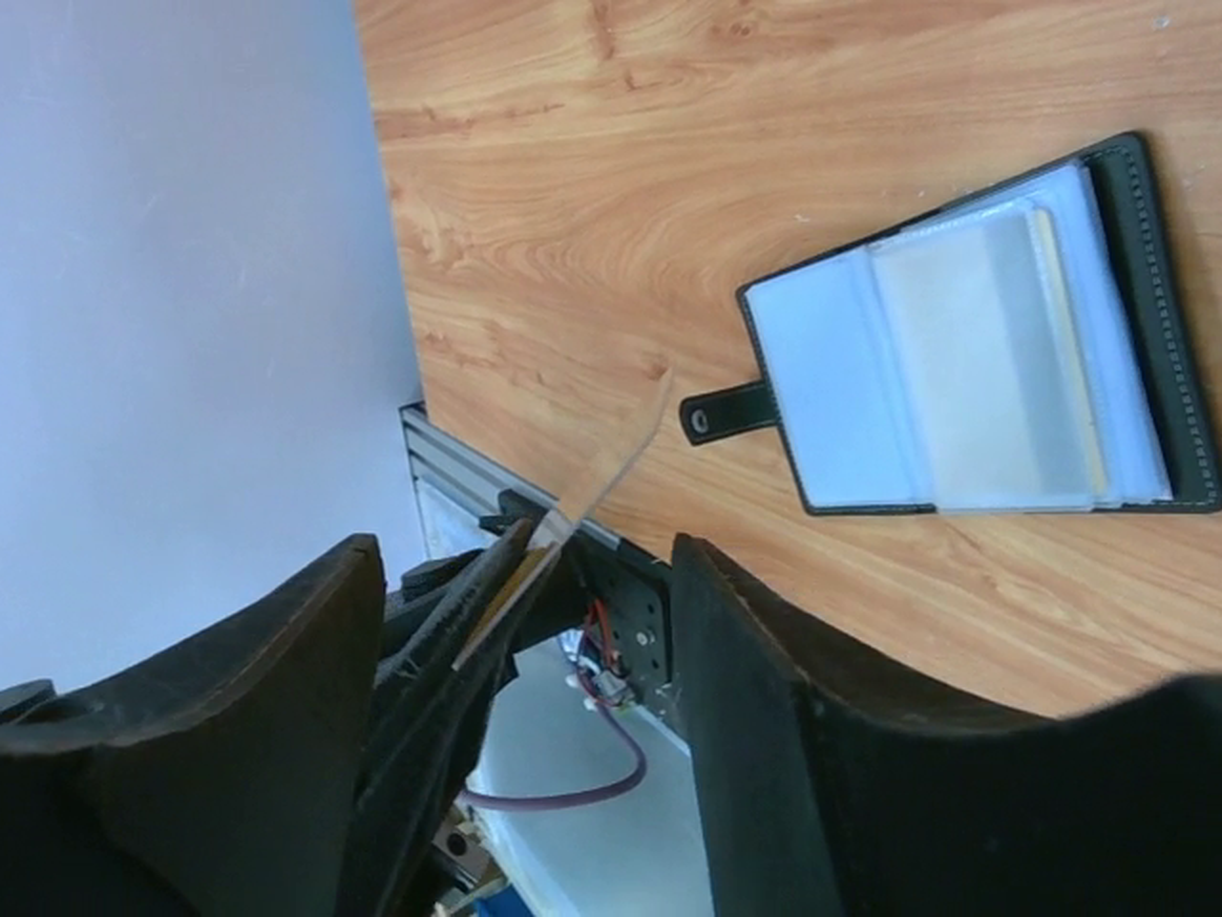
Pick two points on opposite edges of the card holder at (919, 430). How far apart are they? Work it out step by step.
Real size ≈ 17.7 cm
Edges: (687, 437), (1181, 319)
Size in the image = √((1181 - 687)² + (437 - 319)²) = 508 px
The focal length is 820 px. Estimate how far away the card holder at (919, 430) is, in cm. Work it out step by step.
Depth = focal length · real size / size in the image = 820 · 17.7 / 508 = 28.6 cm
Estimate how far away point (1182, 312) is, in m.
0.214
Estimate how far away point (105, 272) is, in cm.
63.5
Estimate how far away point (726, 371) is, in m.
0.381
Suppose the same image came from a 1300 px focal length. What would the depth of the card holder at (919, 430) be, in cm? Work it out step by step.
Depth = focal length · real size / size in the image = 1300 · 17.7 / 508 = 45.3 cm
